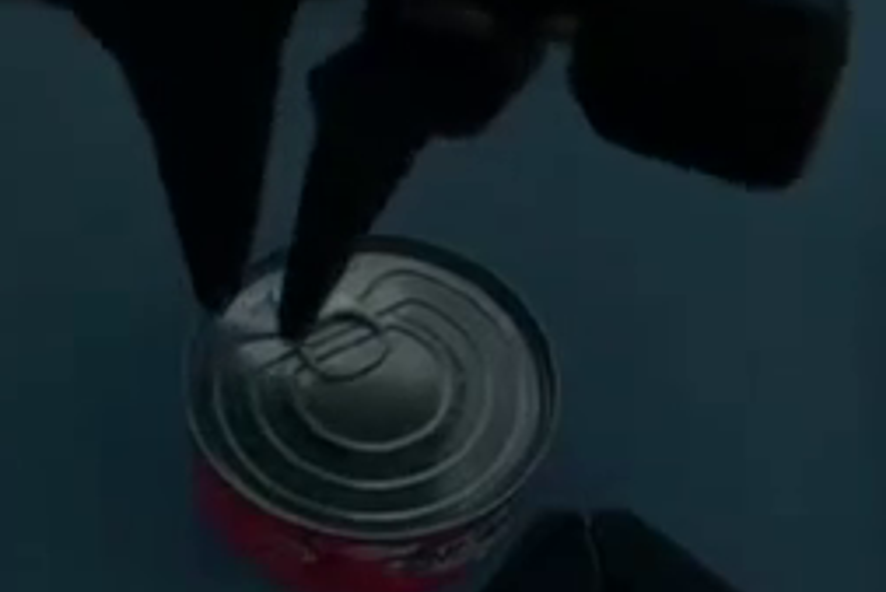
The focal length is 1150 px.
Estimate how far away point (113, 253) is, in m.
0.31
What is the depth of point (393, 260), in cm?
26.6
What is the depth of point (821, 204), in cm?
36.5
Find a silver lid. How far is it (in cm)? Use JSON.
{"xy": [376, 429], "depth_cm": 24.4}
